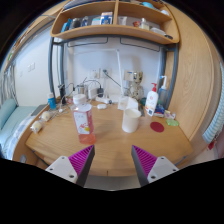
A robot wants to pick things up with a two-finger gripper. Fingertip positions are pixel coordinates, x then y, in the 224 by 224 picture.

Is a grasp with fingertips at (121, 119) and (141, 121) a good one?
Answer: Yes

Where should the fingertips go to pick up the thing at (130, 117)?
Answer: [[121, 115], [141, 119]]

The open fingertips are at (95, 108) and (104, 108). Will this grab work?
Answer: No

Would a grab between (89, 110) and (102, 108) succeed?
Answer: No

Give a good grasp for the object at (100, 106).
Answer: [[95, 108], [109, 107]]

